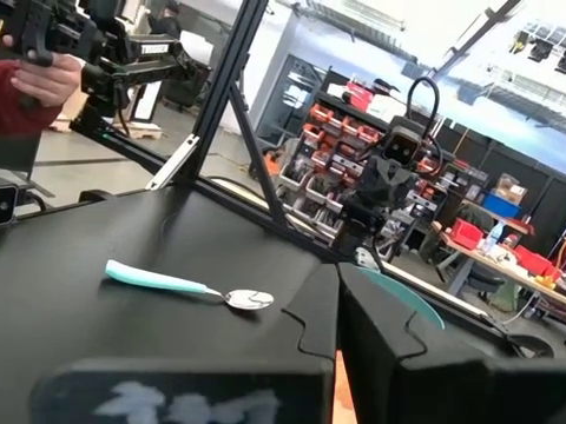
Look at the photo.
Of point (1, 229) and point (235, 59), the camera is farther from point (235, 59).
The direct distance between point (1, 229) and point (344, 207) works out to 21.9 inches.
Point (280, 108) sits 190.2 inches from the camera.
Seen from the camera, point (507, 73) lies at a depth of 168.5 inches.
